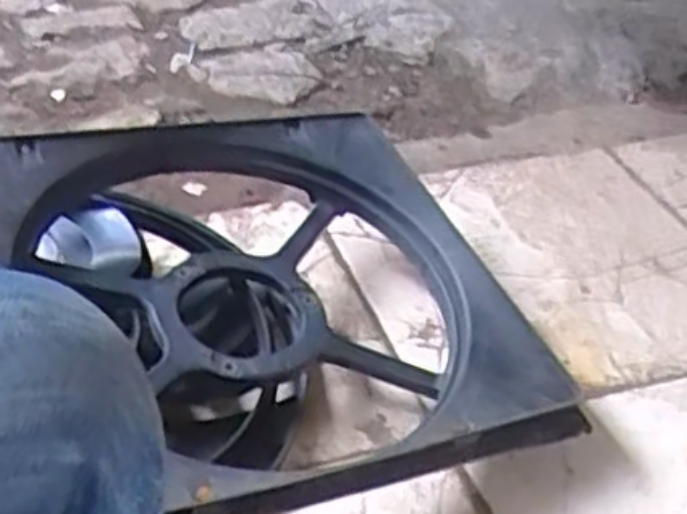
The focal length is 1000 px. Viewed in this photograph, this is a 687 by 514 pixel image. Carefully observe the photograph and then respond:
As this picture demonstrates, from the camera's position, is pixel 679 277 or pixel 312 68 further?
pixel 312 68

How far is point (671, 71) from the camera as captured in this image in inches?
56.68

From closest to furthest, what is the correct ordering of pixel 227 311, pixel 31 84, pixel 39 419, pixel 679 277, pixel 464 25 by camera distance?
1. pixel 39 419
2. pixel 227 311
3. pixel 679 277
4. pixel 31 84
5. pixel 464 25

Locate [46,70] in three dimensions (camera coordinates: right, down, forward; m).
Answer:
(-0.415, -0.260, 1.384)

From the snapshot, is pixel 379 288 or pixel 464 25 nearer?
pixel 379 288

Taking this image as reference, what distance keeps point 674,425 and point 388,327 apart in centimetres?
28.3

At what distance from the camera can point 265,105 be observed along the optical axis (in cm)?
136.0

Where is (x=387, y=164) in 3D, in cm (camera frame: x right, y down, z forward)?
(4.5, -9.7, 104.0)

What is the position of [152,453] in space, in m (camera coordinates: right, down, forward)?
(-0.062, 0.063, 0.327)

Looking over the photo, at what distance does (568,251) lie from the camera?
113.2 centimetres

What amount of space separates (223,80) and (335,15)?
27.3 cm

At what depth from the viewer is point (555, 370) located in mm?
875

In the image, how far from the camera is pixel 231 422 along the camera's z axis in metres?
0.91

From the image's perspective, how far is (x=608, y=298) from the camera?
3.494 ft

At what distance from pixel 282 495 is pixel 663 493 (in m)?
0.34

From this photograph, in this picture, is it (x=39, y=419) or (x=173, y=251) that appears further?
(x=173, y=251)

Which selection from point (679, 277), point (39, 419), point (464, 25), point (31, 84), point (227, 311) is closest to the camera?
point (39, 419)

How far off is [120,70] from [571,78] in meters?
0.64

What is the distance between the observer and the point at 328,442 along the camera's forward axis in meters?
0.89

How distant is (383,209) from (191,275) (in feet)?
0.67

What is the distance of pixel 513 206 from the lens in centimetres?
120.9

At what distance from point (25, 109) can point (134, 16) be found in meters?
0.28

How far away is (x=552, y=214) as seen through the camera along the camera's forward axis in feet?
3.92
